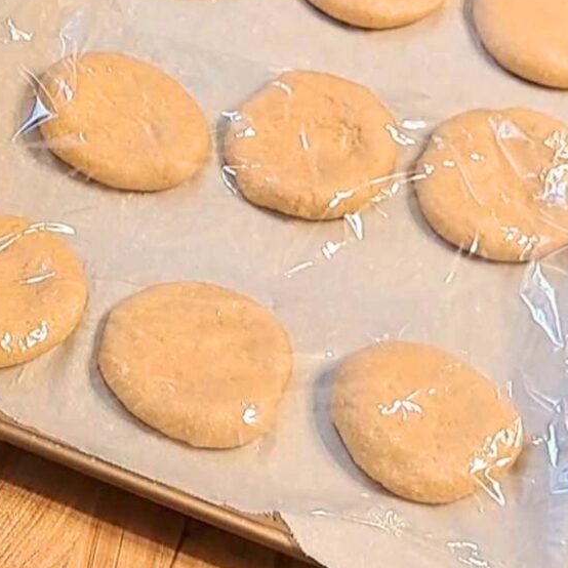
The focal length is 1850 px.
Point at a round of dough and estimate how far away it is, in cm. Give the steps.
Position in the image: (197, 363)
Endpoints: (105, 327), (281, 395)
Apparent size = sqrt((281 - 105)**2 + (395 - 327)**2) = 189 px
True size ~ 10.2 cm
Depth = focal length * true size / apparent size = 1850 * 10.2 / 189 = 99.8 cm
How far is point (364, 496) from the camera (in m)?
0.98
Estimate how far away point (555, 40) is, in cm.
115.1
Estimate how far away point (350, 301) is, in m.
1.06
